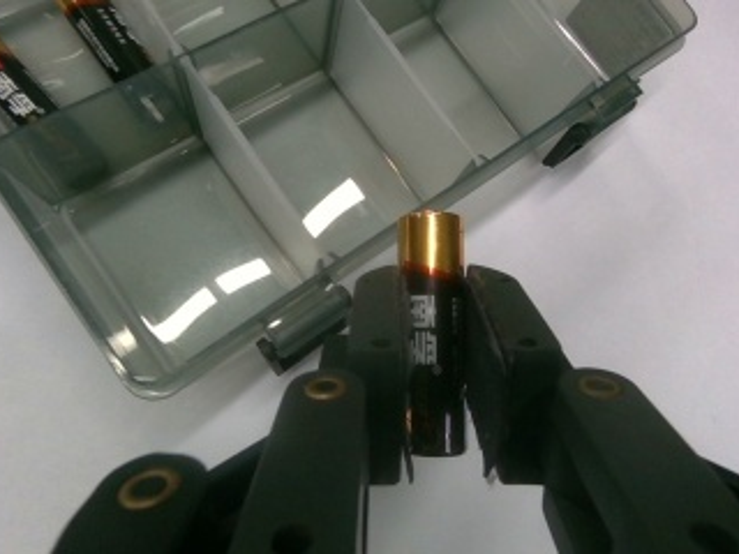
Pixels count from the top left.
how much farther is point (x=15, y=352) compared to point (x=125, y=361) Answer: 3.1 centimetres farther.
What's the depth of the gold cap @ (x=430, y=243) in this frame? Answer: It's roughly 9.3 centimetres from the lens.
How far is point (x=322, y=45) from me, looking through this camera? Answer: The depth is 15.6 centimetres.
